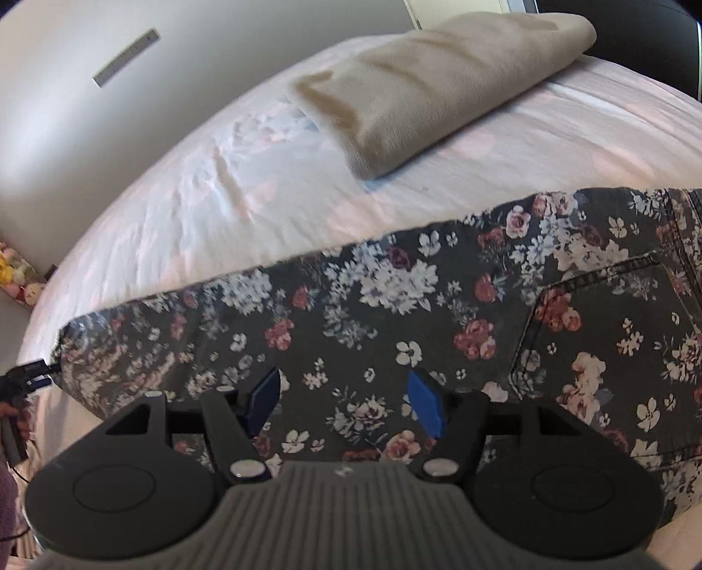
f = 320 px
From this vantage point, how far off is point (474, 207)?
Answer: 0.245 m
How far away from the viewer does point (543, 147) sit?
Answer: 0.250 m
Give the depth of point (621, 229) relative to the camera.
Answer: 0.146 m
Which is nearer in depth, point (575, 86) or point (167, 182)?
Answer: point (575, 86)
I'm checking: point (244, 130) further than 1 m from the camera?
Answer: no
